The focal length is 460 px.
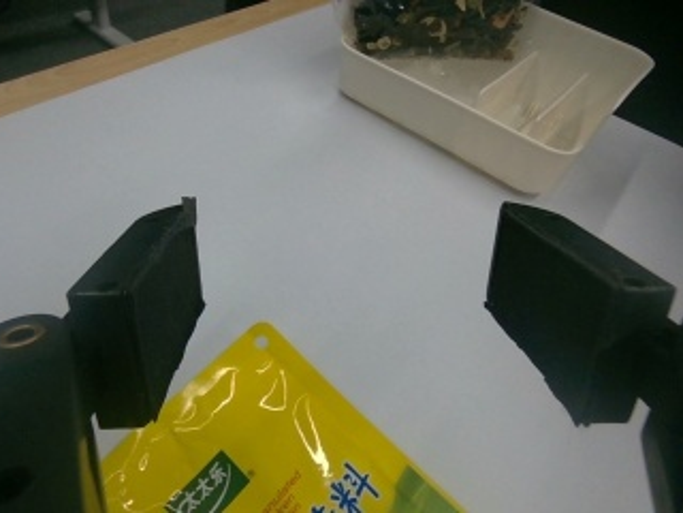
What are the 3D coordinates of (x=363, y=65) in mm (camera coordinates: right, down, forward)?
(19, -165, 400)

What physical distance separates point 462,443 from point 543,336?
17.4 centimetres

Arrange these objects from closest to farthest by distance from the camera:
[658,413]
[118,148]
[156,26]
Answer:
1. [658,413]
2. [118,148]
3. [156,26]

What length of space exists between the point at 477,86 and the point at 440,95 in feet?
0.354

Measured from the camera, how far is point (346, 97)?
1.468ft

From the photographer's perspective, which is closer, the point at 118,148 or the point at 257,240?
the point at 257,240

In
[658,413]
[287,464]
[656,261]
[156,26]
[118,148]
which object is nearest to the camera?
[658,413]

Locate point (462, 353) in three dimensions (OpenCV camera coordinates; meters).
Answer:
(0.072, 0.058, 0.281)

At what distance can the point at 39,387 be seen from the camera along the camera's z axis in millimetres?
59

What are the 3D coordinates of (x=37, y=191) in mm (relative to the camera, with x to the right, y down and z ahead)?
(-203, -43, 296)

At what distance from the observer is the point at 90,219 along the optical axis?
0.954 feet

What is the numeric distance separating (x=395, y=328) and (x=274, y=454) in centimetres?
10.8

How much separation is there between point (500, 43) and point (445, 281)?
10.21 inches

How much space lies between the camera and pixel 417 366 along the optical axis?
26.9 centimetres

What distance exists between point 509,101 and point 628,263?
41.0 cm

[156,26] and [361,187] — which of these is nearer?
[361,187]

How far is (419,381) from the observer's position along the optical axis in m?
0.263

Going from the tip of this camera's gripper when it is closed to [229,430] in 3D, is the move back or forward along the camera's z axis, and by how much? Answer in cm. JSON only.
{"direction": "forward", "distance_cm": 10.4}

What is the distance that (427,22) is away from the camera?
407 millimetres

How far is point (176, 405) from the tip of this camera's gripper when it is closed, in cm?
15.0

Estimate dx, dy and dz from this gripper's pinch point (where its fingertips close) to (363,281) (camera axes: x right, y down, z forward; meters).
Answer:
(0.015, 0.020, 0.195)

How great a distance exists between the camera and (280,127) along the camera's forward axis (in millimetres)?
395

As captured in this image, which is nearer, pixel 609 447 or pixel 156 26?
pixel 609 447

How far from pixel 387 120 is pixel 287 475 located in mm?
325

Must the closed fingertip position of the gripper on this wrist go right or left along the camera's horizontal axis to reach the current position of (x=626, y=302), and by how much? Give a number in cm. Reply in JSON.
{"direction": "right", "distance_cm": 4.6}

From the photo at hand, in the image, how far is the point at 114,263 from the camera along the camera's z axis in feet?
0.258

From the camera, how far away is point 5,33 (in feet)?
5.091
